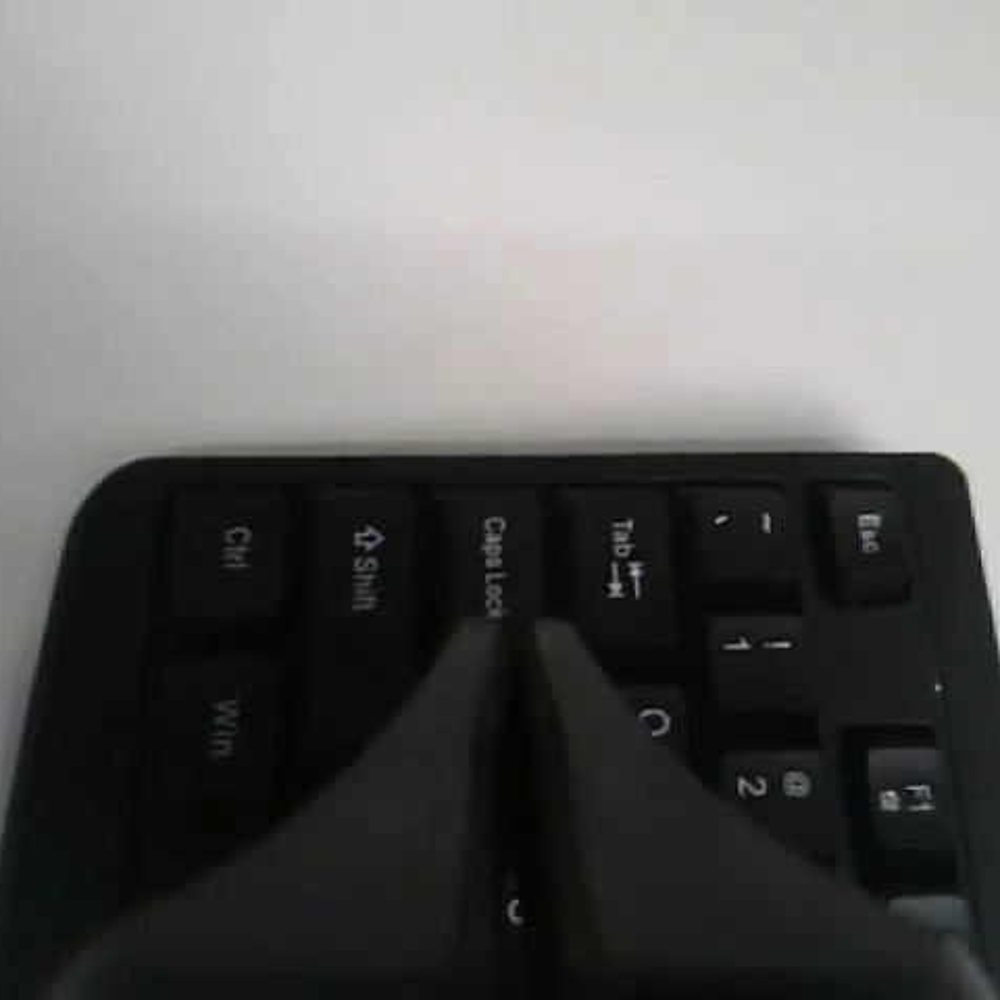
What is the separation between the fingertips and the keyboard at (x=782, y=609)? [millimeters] about 52mm
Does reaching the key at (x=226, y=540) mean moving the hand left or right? left
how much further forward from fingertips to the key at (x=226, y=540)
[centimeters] about 3.5cm
